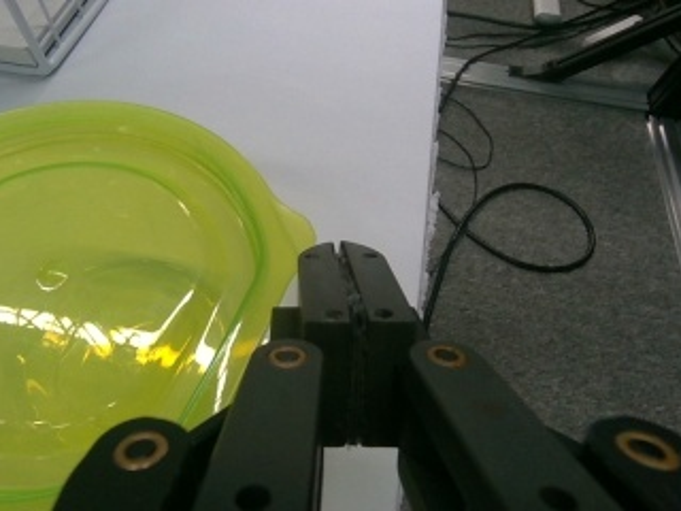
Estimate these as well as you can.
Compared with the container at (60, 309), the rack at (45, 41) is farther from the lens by 0.054 m.
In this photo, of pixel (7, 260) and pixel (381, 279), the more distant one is pixel (7, 260).
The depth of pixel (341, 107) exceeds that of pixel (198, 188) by 0.047 m.
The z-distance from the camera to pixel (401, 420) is 0.079 m.
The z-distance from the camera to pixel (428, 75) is 0.240 m.
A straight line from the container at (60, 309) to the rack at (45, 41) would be 0.139 m long.
